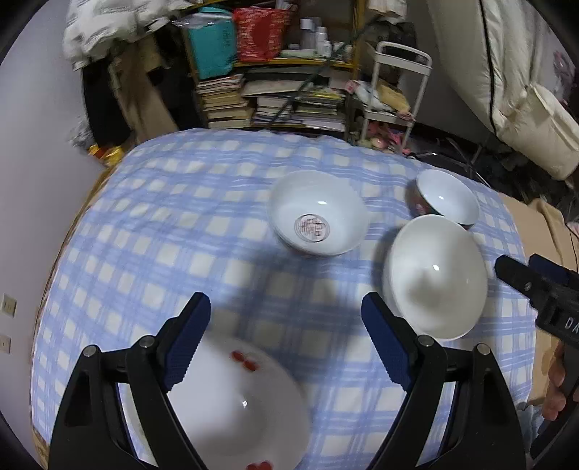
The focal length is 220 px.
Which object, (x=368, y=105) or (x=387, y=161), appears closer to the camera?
(x=387, y=161)

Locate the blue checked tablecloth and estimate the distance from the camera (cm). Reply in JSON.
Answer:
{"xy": [174, 224], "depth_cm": 28.3}

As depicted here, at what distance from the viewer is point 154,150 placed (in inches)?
15.40

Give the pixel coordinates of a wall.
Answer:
(33,163)

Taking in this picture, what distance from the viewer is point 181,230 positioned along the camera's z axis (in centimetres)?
27.7

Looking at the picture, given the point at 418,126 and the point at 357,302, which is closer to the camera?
the point at 357,302

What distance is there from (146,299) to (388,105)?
0.866 m

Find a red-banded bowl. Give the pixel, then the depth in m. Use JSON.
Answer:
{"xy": [447, 199], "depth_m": 0.285}

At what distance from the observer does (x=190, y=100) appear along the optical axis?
0.851 metres

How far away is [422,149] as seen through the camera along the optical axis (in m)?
0.998

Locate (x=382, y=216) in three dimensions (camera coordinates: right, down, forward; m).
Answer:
(0.129, -0.026, 0.280)

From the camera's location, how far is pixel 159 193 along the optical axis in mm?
320

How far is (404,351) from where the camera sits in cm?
6.4

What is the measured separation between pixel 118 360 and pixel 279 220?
0.227 m

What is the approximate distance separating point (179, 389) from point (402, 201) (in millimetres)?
377

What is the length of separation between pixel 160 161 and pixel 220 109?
2.186 ft

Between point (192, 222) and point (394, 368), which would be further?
point (192, 222)

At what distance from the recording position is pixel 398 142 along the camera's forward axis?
1001mm

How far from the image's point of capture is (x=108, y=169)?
0.434 m

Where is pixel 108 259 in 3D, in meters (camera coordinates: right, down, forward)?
(-0.268, 0.036, 0.255)
